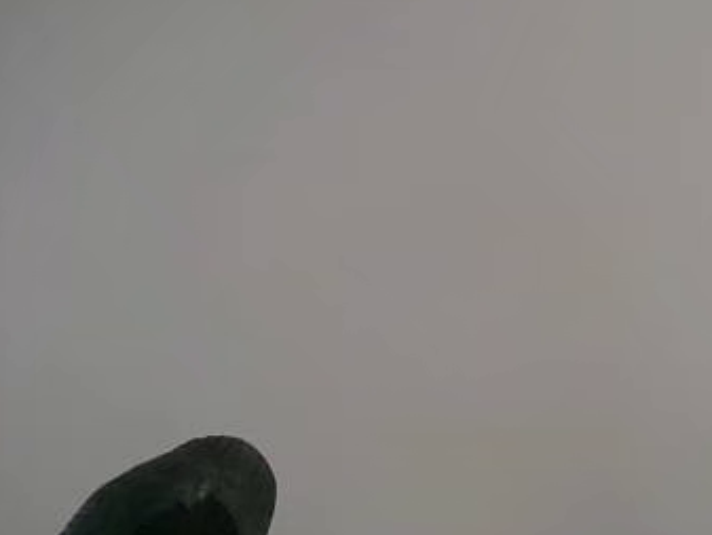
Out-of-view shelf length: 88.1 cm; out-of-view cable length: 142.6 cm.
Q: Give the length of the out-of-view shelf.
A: The out-of-view shelf is 88.1 cm long.
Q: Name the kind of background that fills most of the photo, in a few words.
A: A plain, greyish blank surface.
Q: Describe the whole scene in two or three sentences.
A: The view is mostly a plain, dim grey surface with no markings or objects on it. A dark, rounded shape pokes in from the bottom edge on the left side, and it is probably part of the gripper.
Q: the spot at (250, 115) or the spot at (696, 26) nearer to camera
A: The spot at (696, 26).
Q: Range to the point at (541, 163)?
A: 79.5 cm.
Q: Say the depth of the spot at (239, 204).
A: 98.7 cm.
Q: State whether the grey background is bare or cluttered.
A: The grey background is bare.
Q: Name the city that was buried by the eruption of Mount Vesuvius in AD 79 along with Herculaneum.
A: Pompeii was buried along with Herculaneum in AD 79.
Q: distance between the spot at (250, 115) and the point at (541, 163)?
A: 35.4 cm.
